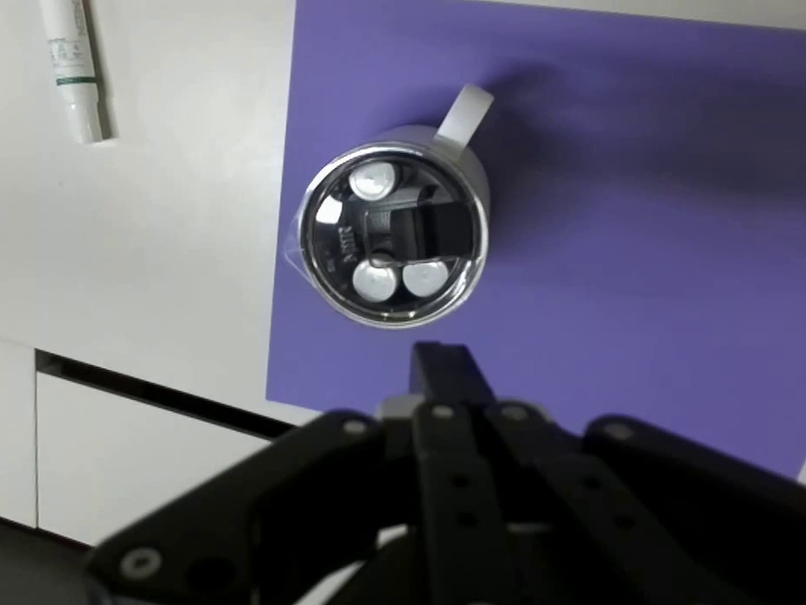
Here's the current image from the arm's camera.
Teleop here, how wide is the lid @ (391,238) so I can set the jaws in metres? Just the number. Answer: 0.083
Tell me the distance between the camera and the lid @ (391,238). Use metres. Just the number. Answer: 0.285
